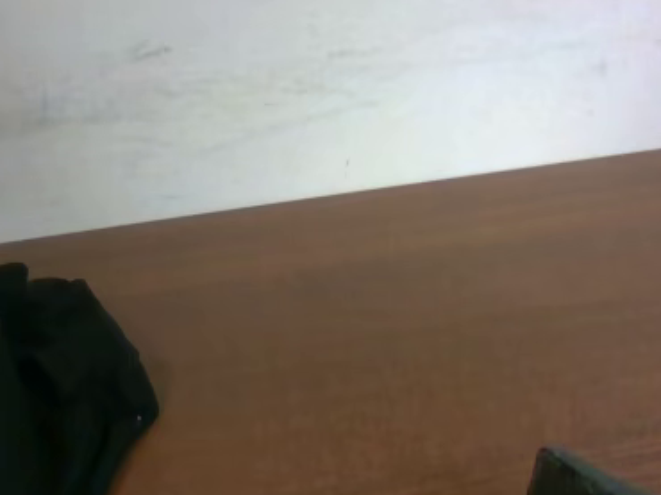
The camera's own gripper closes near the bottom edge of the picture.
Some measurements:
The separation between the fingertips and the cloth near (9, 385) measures 0.258 metres.
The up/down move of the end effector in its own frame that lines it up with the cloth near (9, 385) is 0.120 metres down.
